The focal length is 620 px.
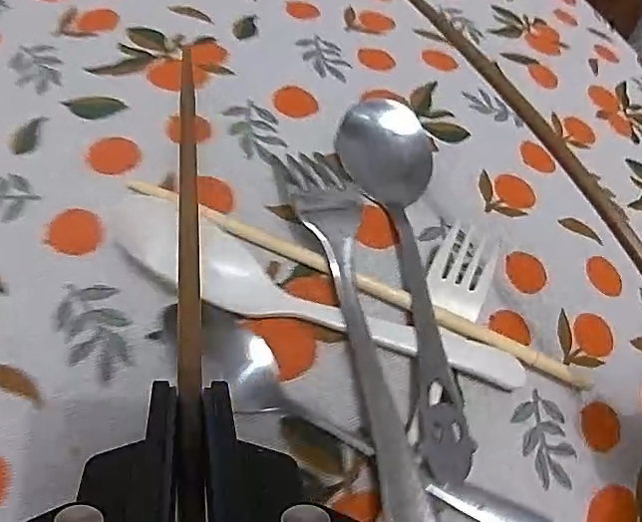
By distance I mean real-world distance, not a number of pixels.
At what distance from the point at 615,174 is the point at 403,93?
0.127 metres

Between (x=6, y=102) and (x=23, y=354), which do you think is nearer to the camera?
(x=23, y=354)

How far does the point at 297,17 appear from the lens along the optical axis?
31.6 cm

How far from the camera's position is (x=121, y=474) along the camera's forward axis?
0.294ft

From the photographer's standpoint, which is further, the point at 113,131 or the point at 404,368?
the point at 113,131

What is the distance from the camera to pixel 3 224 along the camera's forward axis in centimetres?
20.2

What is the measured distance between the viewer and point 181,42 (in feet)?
0.926

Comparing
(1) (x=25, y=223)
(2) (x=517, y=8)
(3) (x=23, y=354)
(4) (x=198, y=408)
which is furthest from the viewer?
(2) (x=517, y=8)

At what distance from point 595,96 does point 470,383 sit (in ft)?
0.756

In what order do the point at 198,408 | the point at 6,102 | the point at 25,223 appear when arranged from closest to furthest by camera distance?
the point at 198,408 < the point at 25,223 < the point at 6,102

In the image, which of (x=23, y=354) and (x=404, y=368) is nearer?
(x=23, y=354)

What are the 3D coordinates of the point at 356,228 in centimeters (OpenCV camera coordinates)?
(1.3, -1.1, 21.7)

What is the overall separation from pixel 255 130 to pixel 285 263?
68 mm

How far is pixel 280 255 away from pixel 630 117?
0.261 m

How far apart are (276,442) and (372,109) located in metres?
0.141

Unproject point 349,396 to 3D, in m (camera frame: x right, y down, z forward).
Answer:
(0.010, 0.045, 0.199)

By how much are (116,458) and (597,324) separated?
21.5 cm

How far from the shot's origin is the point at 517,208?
0.270 m

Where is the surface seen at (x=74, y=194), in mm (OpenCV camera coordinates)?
(-92, -25, 217)

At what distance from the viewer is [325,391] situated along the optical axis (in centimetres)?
19.9

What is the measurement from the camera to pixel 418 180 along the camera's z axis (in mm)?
249

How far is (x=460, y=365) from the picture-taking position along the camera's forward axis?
20.7 centimetres

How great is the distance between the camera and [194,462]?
114mm
